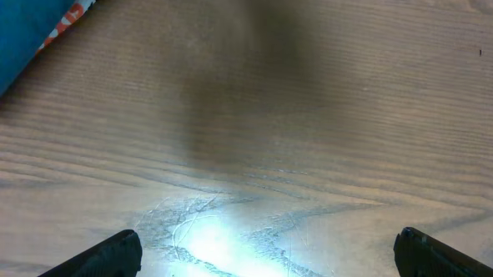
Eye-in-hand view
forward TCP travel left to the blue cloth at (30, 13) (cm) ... 10.3
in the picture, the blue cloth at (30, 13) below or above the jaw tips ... above
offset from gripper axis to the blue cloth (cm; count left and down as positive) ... (+13.8, -7.3)
